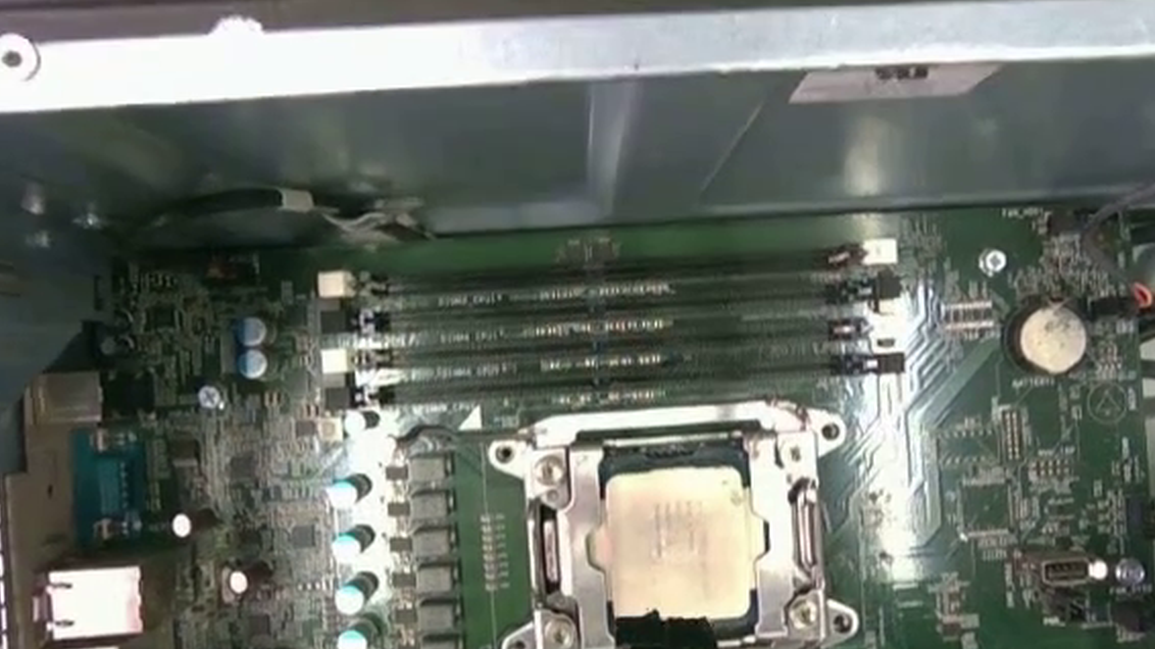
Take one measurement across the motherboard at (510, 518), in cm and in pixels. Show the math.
True size ≈ 30.7 cm
Opposite edges: (77, 529), (1152, 504)
Size in the image = √((1152 − 77)² + (529 − 504)²) = 1075 px
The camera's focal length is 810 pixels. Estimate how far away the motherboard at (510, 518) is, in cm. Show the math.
Depth = focal length × true size ÷ size in the image = 810 × 30.7 ÷ 1075 = 23.1 cm
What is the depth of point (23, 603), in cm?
19.6
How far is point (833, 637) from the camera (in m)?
0.24
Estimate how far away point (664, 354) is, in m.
0.24
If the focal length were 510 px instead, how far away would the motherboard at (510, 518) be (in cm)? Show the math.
Depth = focal length × true size ÷ size in the image = 510 × 30.7 ÷ 1075 = 14.6 cm
